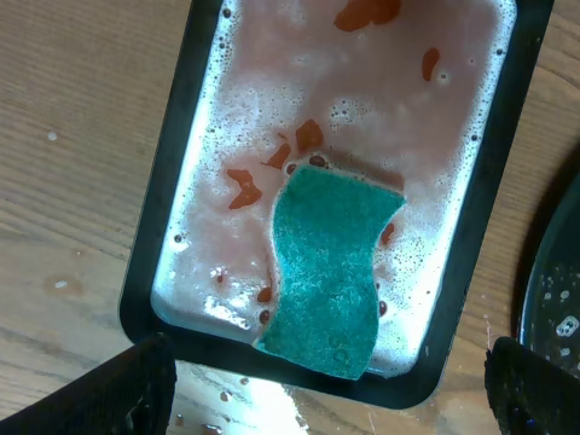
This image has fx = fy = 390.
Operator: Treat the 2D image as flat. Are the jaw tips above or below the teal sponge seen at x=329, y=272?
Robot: Below
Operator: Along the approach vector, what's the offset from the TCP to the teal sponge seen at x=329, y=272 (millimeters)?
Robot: Roughly 121 mm
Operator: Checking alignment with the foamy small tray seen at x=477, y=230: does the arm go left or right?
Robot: Right
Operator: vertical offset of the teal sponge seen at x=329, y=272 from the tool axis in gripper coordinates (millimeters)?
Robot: 57 mm down
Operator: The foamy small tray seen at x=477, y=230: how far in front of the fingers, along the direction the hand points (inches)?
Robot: Roughly 5.6 in
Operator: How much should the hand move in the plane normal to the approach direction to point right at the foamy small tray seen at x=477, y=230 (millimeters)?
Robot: 90 mm right; 41 mm down
